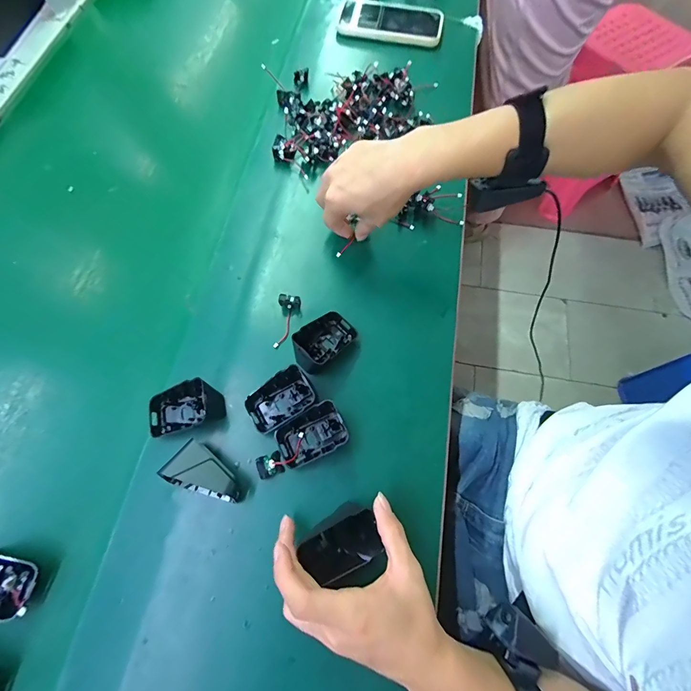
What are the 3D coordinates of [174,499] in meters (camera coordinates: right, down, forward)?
(-0.162, 0.146, 0.332)

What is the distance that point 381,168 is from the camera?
0.326m

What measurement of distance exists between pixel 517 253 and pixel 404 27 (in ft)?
2.758

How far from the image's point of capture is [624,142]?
28.9 cm

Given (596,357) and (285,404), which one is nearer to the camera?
(285,404)

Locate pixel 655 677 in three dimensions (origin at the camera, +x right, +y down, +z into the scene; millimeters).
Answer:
(209, 224, 237)

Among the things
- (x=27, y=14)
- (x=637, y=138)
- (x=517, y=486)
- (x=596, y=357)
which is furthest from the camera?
(x=596, y=357)

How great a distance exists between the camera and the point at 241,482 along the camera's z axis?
0.341 metres

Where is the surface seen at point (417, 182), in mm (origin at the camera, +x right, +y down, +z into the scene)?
(67, -152, 326)

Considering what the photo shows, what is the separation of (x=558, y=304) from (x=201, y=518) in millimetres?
1269

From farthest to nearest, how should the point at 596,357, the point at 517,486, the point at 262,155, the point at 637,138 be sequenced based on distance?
the point at 596,357
the point at 262,155
the point at 517,486
the point at 637,138

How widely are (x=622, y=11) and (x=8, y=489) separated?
172.5 cm

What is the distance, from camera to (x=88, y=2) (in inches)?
26.01

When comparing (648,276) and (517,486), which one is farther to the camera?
(648,276)

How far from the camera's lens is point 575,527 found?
341 millimetres

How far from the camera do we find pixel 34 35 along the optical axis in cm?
59.7

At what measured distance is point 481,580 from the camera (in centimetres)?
40.8

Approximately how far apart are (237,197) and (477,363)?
0.922 m

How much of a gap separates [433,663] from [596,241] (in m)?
1.491

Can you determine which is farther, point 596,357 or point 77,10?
point 596,357

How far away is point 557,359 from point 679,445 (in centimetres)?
101.3

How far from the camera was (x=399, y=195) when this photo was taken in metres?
0.336

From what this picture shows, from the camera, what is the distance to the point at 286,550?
10.57 inches
